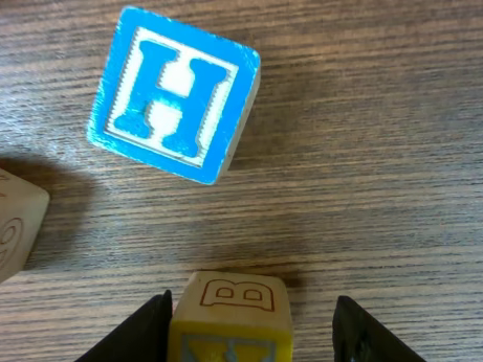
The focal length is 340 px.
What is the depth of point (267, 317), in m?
0.08
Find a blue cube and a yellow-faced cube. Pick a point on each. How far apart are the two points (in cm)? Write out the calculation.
Blue cube: at (179, 82), depth ≈ 7.5 cm
Yellow-faced cube: at (231, 325), depth ≈ 7.8 cm
Difference in the image plane ≈ 5.6 cm
Depth difference = 7.8 − 7.5 = 0.3 cm
Total distance = √(difference in the image plane² + depth difference²) = √(5.6² + 0.3²) = 5.6 cm
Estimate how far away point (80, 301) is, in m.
0.11
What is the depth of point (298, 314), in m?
0.11
